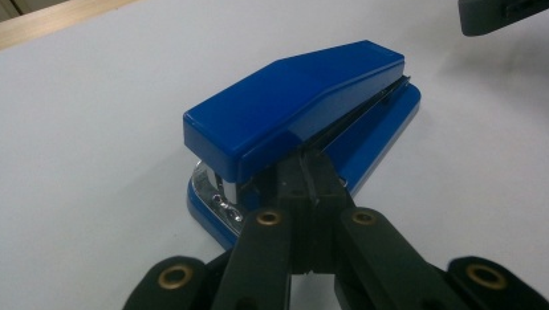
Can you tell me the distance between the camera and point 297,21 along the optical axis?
22.6cm

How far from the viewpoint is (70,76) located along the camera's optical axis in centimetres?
18.1

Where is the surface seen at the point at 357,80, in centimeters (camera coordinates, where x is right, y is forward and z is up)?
(2.8, 9.6, 2.5)

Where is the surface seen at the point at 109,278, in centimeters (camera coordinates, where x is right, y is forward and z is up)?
(-6.2, 10.7, -4.7)

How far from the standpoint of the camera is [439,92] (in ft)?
0.58

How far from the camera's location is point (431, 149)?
0.15m

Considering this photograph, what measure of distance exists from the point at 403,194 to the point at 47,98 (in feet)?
0.67

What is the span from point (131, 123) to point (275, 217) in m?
0.12

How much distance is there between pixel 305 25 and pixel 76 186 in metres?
0.19

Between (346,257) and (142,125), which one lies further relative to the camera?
(142,125)

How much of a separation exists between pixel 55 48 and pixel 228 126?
8.09 inches

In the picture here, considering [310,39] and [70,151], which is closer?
[70,151]

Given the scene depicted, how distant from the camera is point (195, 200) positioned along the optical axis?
0.12m

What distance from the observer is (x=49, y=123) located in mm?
156

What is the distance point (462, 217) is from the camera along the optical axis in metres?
0.12

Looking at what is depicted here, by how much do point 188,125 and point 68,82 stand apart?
15.7 cm

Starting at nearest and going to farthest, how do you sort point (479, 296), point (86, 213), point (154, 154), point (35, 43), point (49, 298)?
point (479, 296), point (49, 298), point (86, 213), point (154, 154), point (35, 43)

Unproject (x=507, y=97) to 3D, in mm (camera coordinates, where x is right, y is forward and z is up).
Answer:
(141, 174, 35)

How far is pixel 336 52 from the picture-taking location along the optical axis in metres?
0.10

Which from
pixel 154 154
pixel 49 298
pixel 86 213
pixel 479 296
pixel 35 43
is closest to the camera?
pixel 479 296

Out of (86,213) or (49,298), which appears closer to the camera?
(49,298)

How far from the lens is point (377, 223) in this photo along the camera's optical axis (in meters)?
0.07

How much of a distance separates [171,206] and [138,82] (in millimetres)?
94
